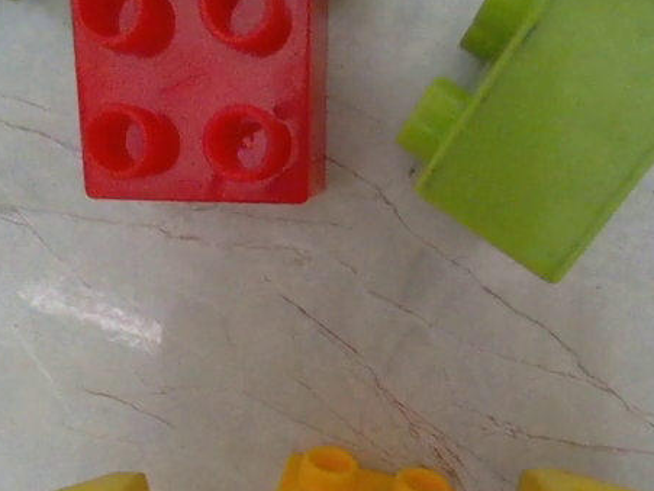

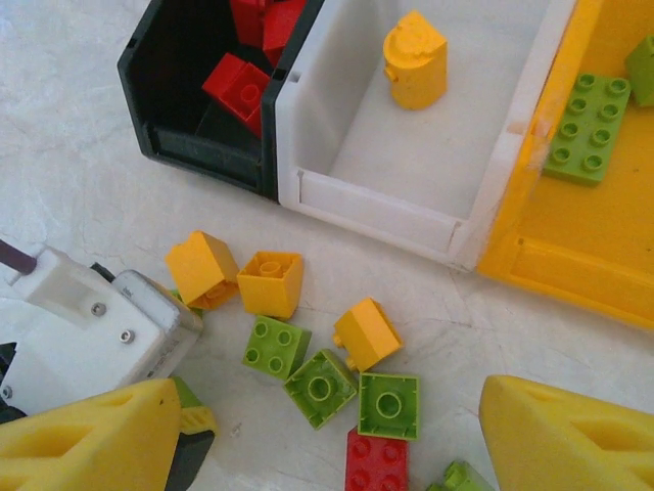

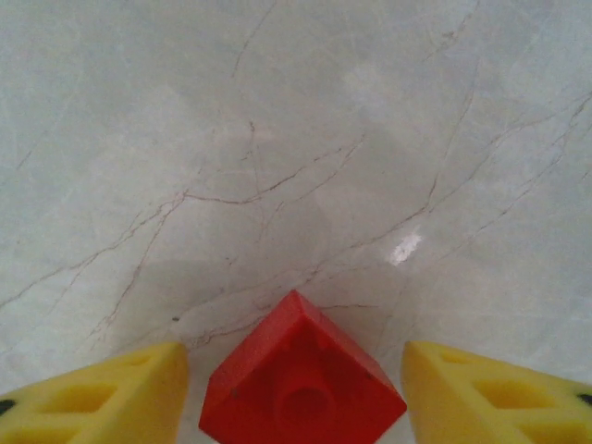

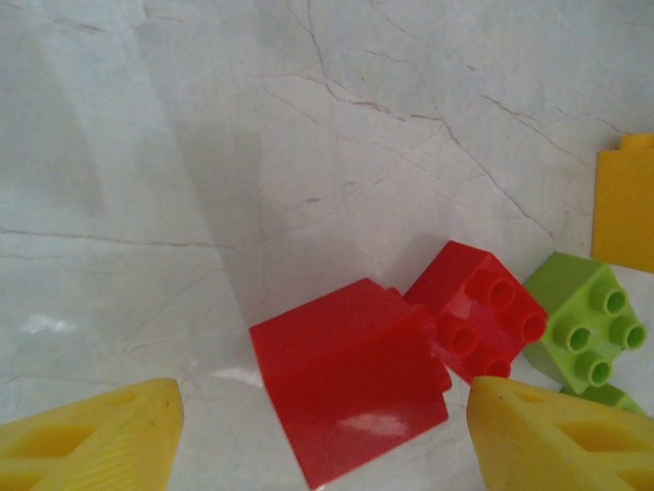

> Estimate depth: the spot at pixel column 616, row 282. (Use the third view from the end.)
Estimated at 17.7 cm.
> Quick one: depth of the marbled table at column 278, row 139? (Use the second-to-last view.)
It's 9.0 cm away.
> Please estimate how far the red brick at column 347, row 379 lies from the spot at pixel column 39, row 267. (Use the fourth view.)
Estimated: 7.9 cm.
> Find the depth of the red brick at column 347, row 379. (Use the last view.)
Looks like 8.9 cm.
